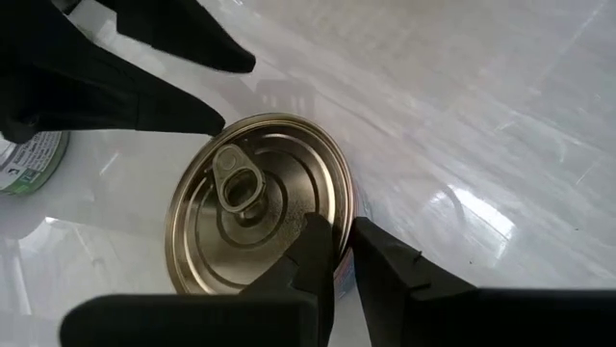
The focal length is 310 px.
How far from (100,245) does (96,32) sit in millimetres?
233

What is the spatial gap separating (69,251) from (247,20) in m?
0.21

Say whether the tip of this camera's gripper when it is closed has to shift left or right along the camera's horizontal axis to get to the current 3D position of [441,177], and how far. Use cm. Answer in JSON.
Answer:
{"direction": "right", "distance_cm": 4.7}

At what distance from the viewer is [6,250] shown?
25.4 cm

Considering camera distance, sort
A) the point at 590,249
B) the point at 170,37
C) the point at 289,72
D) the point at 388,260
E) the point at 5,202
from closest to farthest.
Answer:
the point at 388,260 < the point at 590,249 < the point at 170,37 < the point at 289,72 < the point at 5,202

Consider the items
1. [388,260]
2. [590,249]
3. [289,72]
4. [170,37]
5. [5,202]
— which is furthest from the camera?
[5,202]

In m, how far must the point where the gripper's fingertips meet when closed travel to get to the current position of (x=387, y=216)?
0.04

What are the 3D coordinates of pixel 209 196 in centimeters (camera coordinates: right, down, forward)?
(-4.4, 0.9, 13.5)

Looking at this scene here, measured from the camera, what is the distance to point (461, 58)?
153 millimetres

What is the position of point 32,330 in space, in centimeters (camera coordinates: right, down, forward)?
(-19.0, 10.6, 21.0)

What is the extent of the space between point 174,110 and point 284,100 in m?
0.07

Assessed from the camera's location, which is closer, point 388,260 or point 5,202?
point 388,260

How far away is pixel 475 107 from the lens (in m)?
0.14

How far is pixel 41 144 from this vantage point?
246 millimetres

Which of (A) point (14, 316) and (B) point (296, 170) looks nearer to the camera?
(B) point (296, 170)

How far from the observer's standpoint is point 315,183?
0.393 feet

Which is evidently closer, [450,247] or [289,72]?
[450,247]

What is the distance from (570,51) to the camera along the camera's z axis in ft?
0.44

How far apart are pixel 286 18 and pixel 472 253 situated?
0.598 ft

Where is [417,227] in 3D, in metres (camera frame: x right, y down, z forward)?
(0.046, 0.023, 0.135)

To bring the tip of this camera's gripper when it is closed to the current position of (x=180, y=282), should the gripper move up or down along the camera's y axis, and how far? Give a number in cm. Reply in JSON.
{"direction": "down", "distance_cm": 2.3}

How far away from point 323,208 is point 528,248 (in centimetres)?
8.0

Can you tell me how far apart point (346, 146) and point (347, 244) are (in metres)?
0.07

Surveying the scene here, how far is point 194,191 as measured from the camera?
13.4 centimetres

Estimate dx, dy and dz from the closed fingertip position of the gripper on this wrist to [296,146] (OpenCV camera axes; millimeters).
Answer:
(-16, -30, 18)

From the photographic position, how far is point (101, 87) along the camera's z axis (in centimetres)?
11.6

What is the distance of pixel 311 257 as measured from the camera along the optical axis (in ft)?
0.24
